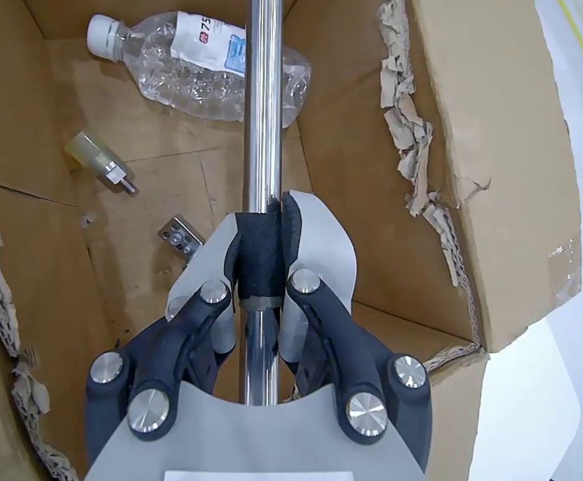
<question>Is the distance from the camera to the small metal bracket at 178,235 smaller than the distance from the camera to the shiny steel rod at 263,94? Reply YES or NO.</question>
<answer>NO</answer>
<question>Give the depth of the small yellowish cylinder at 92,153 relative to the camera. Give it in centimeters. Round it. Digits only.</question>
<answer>22</answer>
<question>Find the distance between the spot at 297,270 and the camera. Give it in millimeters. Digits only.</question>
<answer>90</answer>
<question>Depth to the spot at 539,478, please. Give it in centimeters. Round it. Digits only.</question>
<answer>50</answer>
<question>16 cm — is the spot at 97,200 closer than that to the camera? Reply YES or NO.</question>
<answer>NO</answer>
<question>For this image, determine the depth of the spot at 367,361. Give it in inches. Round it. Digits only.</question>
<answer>3</answer>
